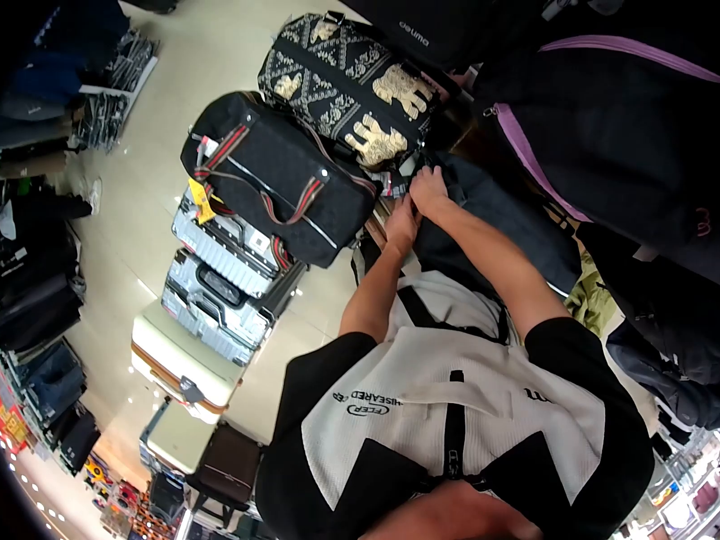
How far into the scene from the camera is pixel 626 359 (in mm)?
482

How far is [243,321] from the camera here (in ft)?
2.82

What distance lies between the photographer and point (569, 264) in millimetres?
581

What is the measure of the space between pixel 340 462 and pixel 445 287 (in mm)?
406

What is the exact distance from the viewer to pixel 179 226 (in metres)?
0.78

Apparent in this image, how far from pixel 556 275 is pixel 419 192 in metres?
0.43

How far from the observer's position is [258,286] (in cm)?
82.5

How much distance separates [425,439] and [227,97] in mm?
728

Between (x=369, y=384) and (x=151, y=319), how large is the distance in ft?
3.37

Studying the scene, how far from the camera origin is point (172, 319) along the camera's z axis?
0.90 metres

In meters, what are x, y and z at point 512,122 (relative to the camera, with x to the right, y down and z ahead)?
(0.187, -0.190, 0.276)

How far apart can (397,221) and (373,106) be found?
0.26m

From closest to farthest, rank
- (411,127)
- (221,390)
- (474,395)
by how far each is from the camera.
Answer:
(474,395)
(411,127)
(221,390)

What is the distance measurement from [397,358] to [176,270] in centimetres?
86.6

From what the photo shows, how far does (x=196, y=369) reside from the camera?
0.89 metres

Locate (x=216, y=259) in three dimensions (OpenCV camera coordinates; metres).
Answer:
(-0.465, -0.036, 0.809)

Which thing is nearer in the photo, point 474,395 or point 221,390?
point 474,395

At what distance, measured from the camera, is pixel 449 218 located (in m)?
0.44

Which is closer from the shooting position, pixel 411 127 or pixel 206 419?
pixel 411 127

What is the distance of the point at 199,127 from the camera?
20.18 inches

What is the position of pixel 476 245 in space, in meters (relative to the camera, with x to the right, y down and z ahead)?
(0.168, -0.036, 0.375)

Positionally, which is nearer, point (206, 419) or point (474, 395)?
point (474, 395)

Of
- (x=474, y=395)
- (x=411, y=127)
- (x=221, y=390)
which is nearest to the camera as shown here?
(x=474, y=395)
